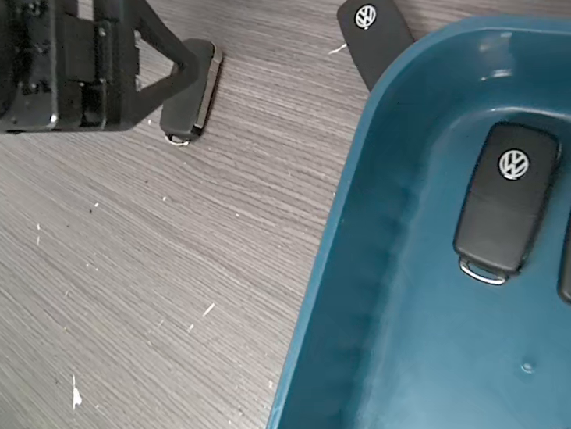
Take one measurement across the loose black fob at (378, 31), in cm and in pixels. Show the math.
True span ≈ 3.5 cm
Edge pixels: (348, 49), (404, 17)
Span in the image = √((404 - 348)² + (49 - 17)²) = 64 px
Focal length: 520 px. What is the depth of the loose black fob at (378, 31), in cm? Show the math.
Depth = focal length × true span / span in the image = 520 × 3.5 / 64 = 28.4 cm
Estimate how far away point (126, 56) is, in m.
0.243
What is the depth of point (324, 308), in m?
0.231
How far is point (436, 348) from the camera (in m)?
0.257
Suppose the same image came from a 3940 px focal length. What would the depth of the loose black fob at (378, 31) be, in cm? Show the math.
Depth = focal length × true span / span in the image = 3940 × 3.5 / 64 = 215.5 cm
